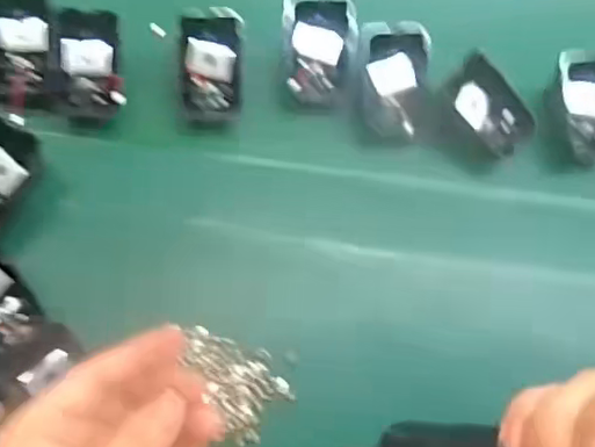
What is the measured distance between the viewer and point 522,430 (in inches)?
9.20

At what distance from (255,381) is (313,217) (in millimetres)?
133

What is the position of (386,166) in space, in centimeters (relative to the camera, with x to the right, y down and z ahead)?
(6.0, -3.9, 47.8)

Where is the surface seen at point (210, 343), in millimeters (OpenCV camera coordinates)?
(-53, 73, 402)

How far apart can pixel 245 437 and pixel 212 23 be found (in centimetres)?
26.3

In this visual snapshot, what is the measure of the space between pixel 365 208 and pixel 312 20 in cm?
13.3

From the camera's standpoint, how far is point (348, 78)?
47.1cm

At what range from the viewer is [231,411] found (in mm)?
388

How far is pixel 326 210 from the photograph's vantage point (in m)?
0.481

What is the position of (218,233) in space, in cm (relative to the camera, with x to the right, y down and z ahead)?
(-5.7, 0.8, 47.1)

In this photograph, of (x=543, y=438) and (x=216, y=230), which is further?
(x=216, y=230)

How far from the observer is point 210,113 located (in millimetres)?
457

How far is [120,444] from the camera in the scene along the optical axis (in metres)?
0.264

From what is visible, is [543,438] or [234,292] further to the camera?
[234,292]

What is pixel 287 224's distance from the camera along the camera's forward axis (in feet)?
1.574

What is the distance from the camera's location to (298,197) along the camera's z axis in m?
0.482

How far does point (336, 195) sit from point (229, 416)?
0.175m

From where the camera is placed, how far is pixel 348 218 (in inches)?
18.88

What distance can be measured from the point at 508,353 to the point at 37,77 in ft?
1.147

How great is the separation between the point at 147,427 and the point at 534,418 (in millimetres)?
148
